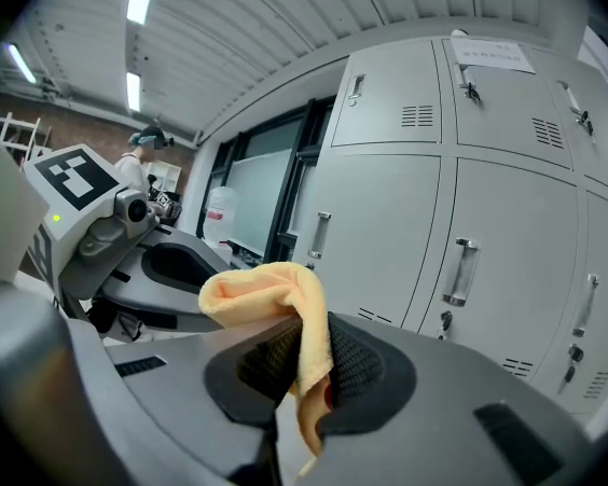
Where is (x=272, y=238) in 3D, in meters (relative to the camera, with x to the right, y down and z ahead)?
(-0.318, -0.041, 1.622)

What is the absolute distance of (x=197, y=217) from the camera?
134.30 inches

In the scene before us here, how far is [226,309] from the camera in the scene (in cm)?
10.3

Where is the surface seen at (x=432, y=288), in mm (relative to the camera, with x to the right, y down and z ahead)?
(216, 80, 227)

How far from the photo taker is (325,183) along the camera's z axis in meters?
0.39

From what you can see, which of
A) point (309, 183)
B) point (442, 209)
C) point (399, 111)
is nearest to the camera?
point (442, 209)

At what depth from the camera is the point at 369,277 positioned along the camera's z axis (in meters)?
0.30

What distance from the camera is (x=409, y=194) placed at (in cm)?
26.2

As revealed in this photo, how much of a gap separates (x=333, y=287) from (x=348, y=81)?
610mm

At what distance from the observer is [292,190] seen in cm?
158.2

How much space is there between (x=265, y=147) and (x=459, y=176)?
101.30 inches

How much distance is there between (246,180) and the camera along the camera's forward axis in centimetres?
228.4

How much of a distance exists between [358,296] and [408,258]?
0.407ft

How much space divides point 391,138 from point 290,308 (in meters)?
0.38

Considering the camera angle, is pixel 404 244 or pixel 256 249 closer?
pixel 404 244

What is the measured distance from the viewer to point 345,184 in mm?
352

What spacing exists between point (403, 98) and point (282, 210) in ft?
4.61

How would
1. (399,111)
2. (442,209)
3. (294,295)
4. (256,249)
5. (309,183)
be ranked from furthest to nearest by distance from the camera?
(256,249) > (309,183) > (399,111) > (442,209) > (294,295)

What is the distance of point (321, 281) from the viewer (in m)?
0.37

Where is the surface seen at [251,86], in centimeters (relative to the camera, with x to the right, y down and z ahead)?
(-78.8, -220.3, 170.7)

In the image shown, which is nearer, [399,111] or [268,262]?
[399,111]

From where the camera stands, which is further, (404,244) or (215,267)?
(404,244)

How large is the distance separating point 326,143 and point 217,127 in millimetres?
3574
